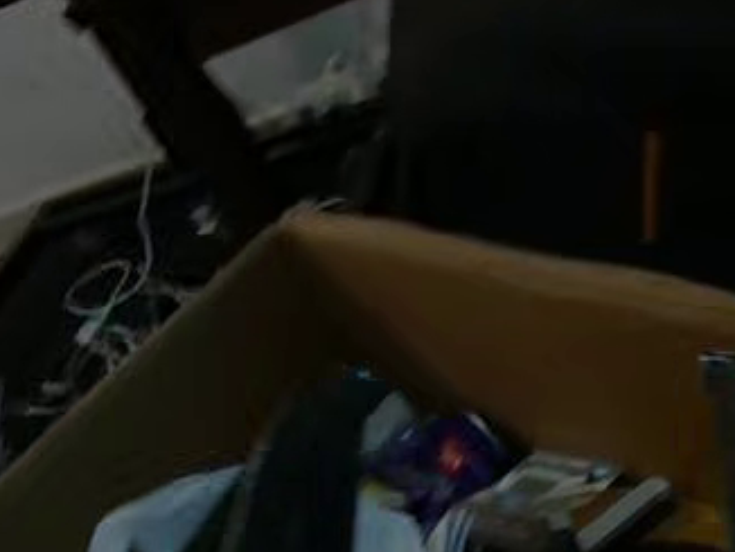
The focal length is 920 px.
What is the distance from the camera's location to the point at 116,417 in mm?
483

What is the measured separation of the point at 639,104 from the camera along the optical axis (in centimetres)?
46.7

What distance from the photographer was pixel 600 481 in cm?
45.0

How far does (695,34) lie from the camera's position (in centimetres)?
44.1

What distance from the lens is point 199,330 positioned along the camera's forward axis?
1.655ft

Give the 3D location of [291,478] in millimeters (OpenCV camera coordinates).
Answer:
(-7, 19, 87)

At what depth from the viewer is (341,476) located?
3.70 inches

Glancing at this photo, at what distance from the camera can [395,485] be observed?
0.498 meters

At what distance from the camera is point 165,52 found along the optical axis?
0.727 m

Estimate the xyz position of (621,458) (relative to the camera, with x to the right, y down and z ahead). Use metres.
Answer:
(0.124, 0.090, 0.441)

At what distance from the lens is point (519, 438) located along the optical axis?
0.493 metres

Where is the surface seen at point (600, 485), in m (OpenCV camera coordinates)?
(0.116, 0.104, 0.449)
